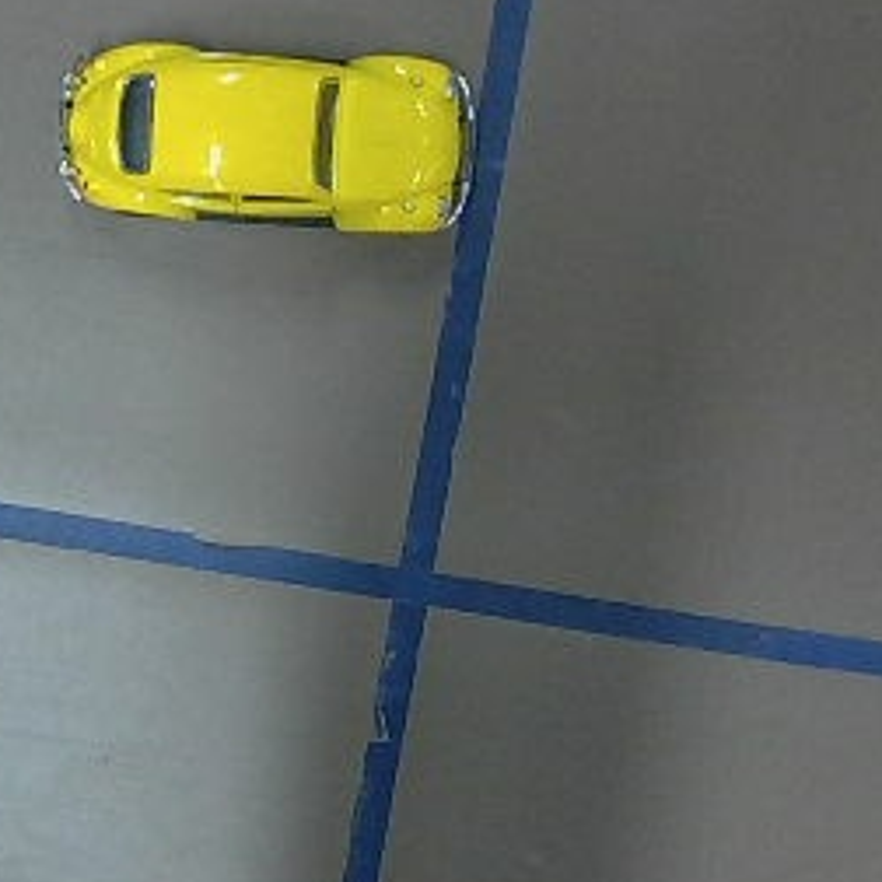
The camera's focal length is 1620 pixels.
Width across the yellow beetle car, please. 4.2 cm.
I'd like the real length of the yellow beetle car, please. 11.0 cm.
